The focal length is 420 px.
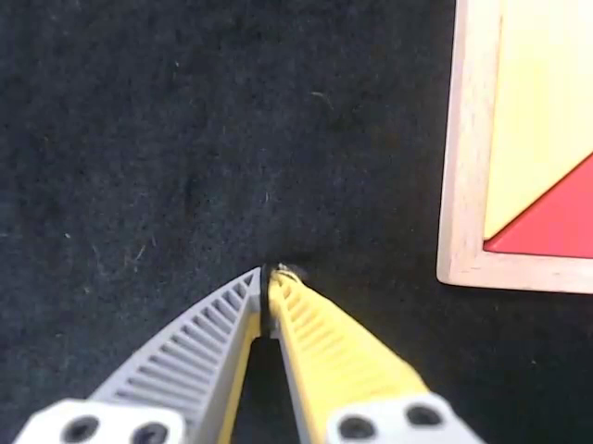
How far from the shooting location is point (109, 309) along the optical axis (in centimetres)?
14.7

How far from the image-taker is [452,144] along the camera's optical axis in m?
0.14

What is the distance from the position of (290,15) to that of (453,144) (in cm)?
6.9

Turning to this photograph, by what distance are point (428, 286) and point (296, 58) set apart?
0.09 meters

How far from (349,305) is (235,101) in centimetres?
8.0

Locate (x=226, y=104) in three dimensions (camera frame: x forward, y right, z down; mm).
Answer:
(143, -20, -38)

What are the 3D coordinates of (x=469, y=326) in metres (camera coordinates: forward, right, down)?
(0.145, 0.063, 0.037)

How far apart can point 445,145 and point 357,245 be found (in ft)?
0.15

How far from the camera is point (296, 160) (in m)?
0.14

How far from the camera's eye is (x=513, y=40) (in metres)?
0.14

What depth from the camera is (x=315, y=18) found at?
0.463 ft

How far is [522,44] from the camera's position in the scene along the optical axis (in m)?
0.14

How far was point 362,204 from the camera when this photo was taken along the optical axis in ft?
0.47

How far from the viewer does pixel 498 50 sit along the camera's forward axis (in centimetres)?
13.7

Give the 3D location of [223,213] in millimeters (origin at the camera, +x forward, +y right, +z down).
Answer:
(145, -22, -1)

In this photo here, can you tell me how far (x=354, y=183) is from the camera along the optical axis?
144mm

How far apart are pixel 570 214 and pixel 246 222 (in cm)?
10.7

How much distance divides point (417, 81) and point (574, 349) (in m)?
0.11
